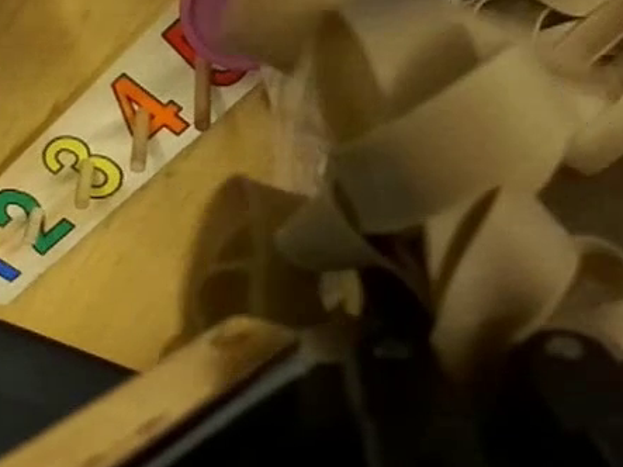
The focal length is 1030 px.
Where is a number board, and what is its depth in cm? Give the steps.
Pixel: (20, 220)
Endpoints: (48, 129), (120, 204)
Size in pixels = sqrt((120 - 48)**2 + (204 - 129)**2) = 104 px
Physical size ~ 5.2 cm
Distance = focal length * physical size / size in pixels = 1030 * 5.2 / 104 = 51.5 cm
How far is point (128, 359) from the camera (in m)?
0.59
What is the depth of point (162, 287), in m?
0.55
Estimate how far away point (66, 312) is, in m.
0.56
